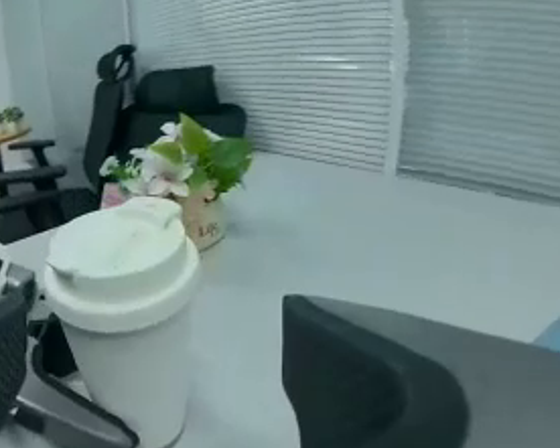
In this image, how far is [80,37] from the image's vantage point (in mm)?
1303

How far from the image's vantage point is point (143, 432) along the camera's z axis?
19.5 centimetres

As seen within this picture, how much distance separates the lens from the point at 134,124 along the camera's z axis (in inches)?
41.25

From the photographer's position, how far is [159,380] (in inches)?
6.77

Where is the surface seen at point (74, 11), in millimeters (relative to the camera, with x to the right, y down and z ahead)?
(-1135, -1271, 1236)

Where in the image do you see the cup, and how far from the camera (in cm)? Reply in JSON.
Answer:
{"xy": [120, 323], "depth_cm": 12.9}

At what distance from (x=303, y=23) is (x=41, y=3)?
2.068 meters

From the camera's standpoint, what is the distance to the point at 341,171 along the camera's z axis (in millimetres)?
906

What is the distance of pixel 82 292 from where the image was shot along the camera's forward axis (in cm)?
12.4

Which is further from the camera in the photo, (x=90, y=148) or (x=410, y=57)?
(x=90, y=148)

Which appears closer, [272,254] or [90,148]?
[272,254]

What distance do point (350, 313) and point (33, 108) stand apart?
3037 mm

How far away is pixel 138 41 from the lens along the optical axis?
112.2 cm

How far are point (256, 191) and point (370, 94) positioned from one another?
0.425m

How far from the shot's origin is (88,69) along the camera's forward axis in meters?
1.380

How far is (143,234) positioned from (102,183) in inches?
44.46

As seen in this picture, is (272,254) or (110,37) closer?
(272,254)

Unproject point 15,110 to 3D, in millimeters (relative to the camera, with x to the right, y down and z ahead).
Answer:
(-1500, -622, 1231)
